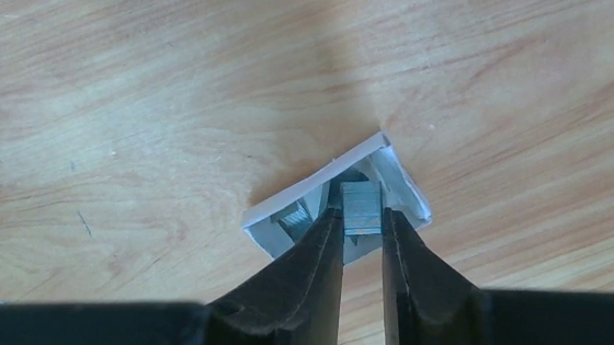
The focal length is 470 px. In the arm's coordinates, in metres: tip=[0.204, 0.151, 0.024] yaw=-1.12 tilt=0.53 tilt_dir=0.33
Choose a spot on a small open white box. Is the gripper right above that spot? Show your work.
Small open white box: pixel (279, 219)
Where the gripper would land: (342, 222)
Offset right in the picture ~ -0.021 m
Offset up in the picture ~ -0.003 m
Picture right, in the arm's axes = (cos(yaw), sin(yaw)) = (cos(-1.12), sin(-1.12)) = (0.436, -0.900)
Picture up, in the arm's axes = (-sin(yaw), cos(yaw)) = (0.900, 0.436)
Move = offset right * picture right + offset up * picture up = -0.021 * (0.436, -0.900) + (-0.003) * (0.900, 0.436) = (-0.012, 0.018) m
Target = tip + move = (0.204, 0.151) + (-0.012, 0.018) = (0.192, 0.169) m
Length of the move = sqrt((-0.012)**2 + 0.018**2) = 0.022 m
Lined up (within 0.02 m)? 0.022 >= 0.02, so no
